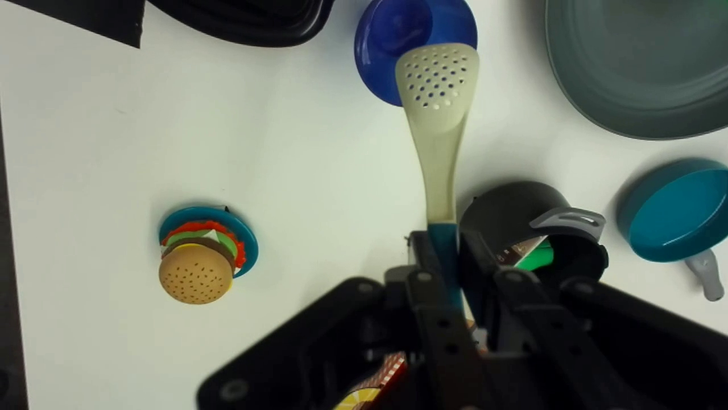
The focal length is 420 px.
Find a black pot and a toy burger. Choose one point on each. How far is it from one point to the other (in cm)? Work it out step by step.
Black pot: at (521, 211), depth ≈ 37.1 cm
Toy burger: at (208, 244), depth ≈ 39.6 cm
Offset across the image ≈ 29.0 cm
Depth offset = 39.6 − 37.1 = 2.5 cm
Straight-line distance = √(offset across the image² + depth offset²) = √(29.0² + 2.5²) = 29.1 cm
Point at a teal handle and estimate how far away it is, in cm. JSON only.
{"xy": [443, 231], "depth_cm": 17.0}
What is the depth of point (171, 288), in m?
0.391
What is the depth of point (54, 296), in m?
0.479
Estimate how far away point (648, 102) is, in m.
0.378
